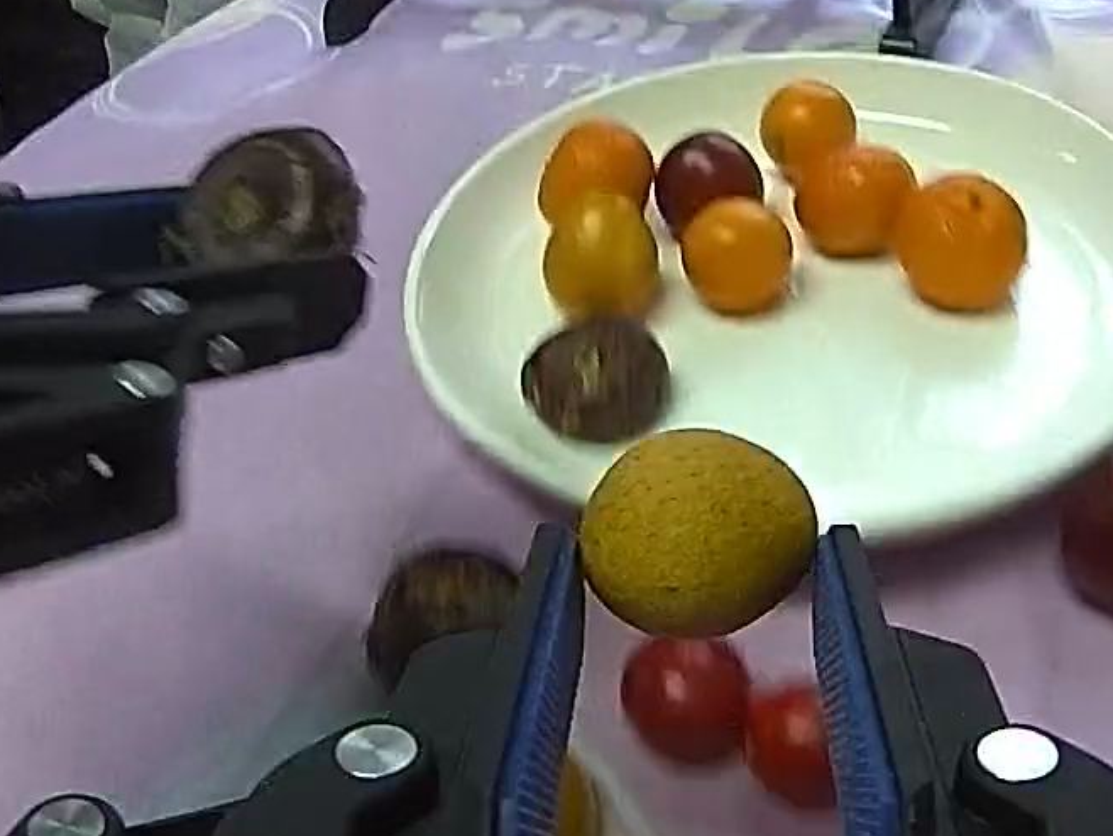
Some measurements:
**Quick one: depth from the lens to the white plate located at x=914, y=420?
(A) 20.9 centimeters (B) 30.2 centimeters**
(B)

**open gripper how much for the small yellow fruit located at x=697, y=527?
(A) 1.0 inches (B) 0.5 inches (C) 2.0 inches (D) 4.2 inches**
(A)

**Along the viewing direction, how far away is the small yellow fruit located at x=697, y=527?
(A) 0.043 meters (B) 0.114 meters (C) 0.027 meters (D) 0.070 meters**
(B)

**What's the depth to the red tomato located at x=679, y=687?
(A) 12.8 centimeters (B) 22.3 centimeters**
(B)

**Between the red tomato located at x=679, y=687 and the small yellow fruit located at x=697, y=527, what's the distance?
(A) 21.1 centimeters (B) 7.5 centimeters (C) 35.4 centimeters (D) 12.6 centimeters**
(D)

